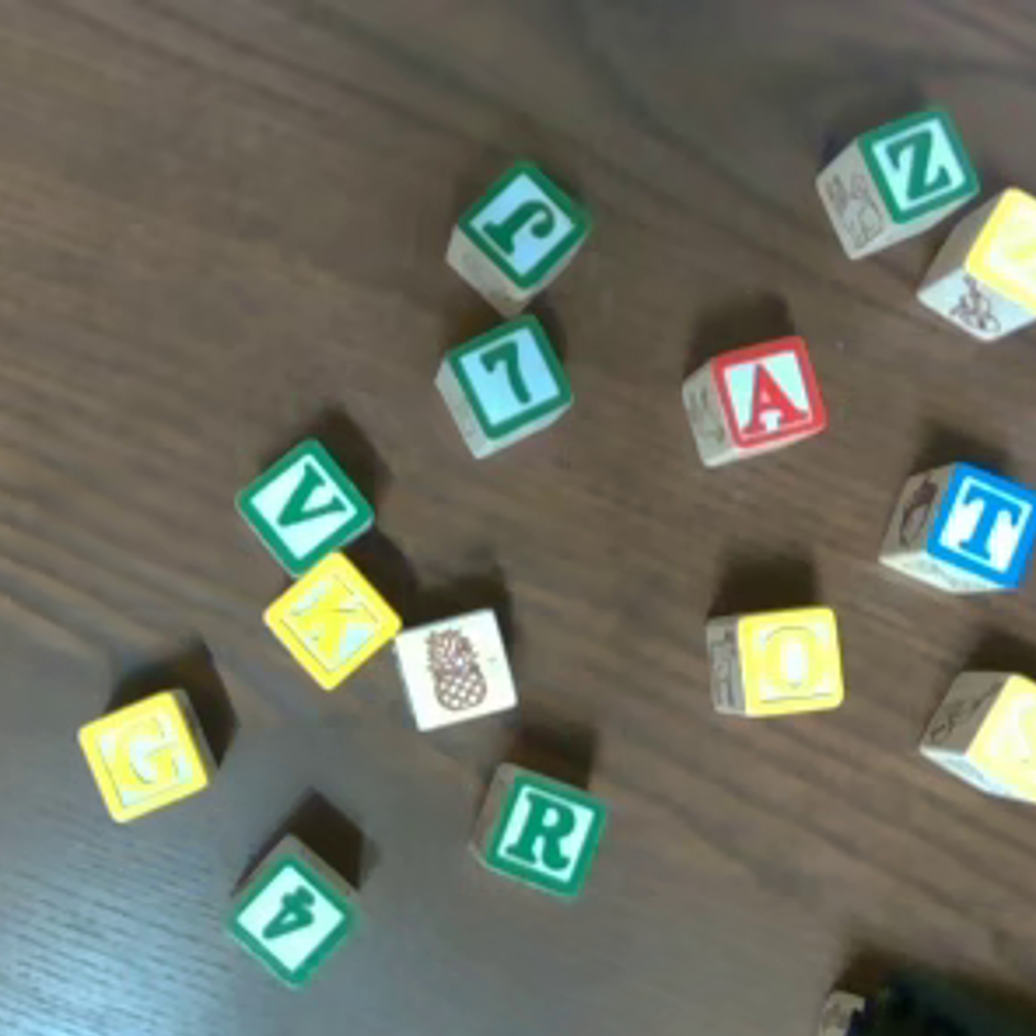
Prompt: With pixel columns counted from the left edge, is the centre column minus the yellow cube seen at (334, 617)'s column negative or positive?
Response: Positive

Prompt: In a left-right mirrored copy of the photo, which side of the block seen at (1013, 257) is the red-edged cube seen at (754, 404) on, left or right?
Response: Right

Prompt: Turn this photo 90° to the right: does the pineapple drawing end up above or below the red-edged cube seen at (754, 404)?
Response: Above

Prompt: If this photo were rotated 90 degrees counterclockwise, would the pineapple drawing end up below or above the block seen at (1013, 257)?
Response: Below

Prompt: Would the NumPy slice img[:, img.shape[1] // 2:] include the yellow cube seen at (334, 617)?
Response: No

